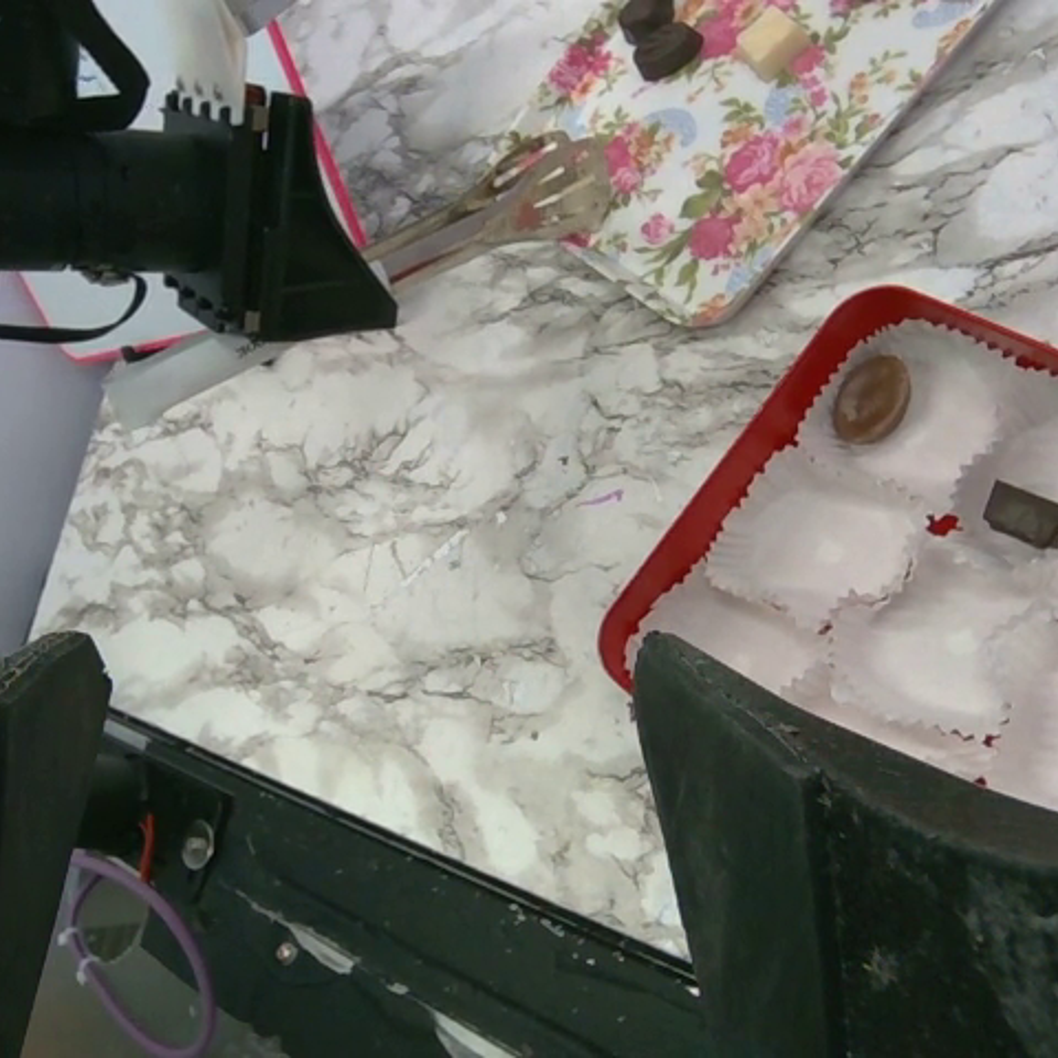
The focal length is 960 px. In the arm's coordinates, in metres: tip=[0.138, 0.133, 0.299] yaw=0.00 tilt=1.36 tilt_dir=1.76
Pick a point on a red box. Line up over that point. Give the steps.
Red box: pixel (882, 307)
Spot straight below the gripper: (910, 823)
Offset right in the image ≈ 0.042 m (as if seen from straight overhead; perspective puts the point's pixel left of the landing spot)
Offset up in the image ≈ 0.182 m
Image right, in the arm's axes = (cos(yaw), sin(yaw)) = (cos(0.00), sin(0.00)) = (1.000, 0.000)
Image up, in the arm's axes = (-sin(yaw), cos(yaw)) = (0.000, 1.000)
Move = offset right · image right + offset up · image up = 0.042 · (1.000, 0.000) + 0.182 · (0.000, 1.000) = (0.042, 0.182) m
Target = tip + move = (0.138, 0.133) + (0.042, 0.182) = (0.180, 0.315) m
Length of the move = √(0.042² + 0.182²) = 0.187 m
Lined up to begin with (within 0.02 m)? 0.187 ≥ 0.02, so no
